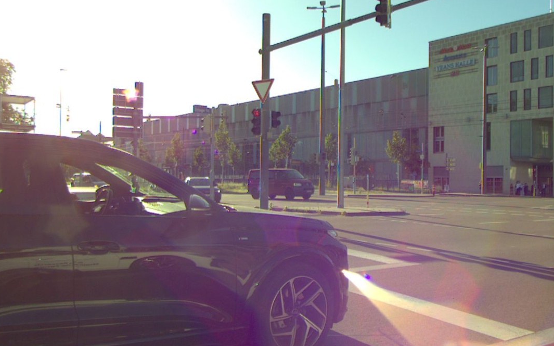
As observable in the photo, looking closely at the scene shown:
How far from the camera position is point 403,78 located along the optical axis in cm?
7926

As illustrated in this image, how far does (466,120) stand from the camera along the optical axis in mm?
71000

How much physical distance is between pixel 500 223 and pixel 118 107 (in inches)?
957

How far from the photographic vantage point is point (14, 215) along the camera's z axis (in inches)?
114

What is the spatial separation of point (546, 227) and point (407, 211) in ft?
16.4

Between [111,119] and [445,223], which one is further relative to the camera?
[111,119]

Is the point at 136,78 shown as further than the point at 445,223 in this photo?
Yes

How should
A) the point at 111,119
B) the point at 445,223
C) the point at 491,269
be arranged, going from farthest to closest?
the point at 111,119, the point at 445,223, the point at 491,269

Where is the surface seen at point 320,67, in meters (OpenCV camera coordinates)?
(3.36, -8.12, 41.06)

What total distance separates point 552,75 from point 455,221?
56425 mm

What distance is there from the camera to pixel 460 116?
71775 mm

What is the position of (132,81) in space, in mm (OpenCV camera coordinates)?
(-9398, -5729, 32567)

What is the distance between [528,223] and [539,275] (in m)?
8.30

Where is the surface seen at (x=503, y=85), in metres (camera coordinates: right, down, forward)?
(28.57, -10.73, 67.36)

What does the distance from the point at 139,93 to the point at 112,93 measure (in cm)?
173

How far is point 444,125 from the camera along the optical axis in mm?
73484

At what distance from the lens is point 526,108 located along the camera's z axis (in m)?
65.1

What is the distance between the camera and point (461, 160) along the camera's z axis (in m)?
71.5

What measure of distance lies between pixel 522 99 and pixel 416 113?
1516 centimetres

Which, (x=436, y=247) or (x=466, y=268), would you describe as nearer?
(x=466, y=268)

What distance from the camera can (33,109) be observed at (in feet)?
148

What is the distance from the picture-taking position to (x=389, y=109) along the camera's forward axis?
81066 mm

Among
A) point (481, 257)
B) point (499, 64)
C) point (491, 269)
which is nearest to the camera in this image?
point (491, 269)
